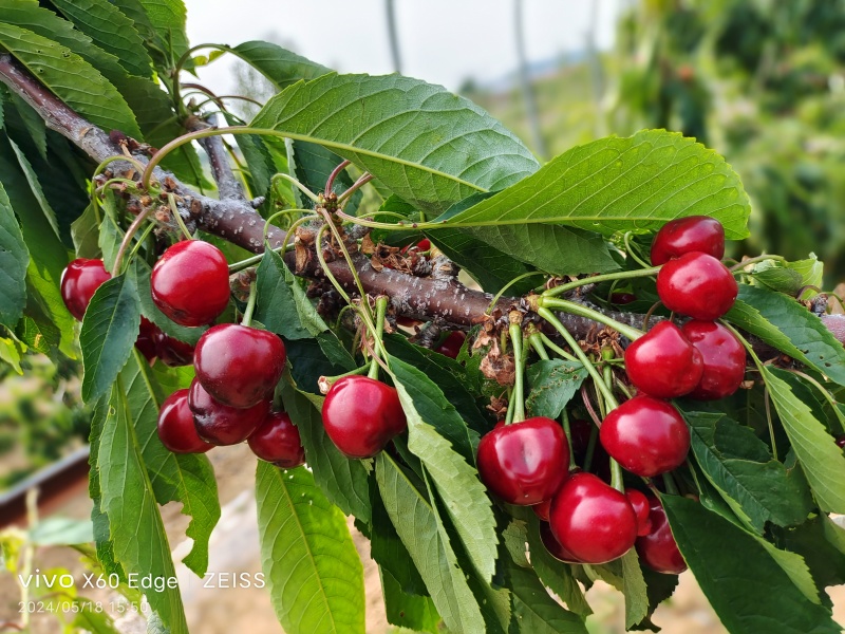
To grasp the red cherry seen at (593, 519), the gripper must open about 23 mm.
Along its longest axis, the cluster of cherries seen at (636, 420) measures 94 mm.
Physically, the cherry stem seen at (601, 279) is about 33 mm in length.
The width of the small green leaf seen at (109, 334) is 16 mm.
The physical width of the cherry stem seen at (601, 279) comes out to 2 mm.
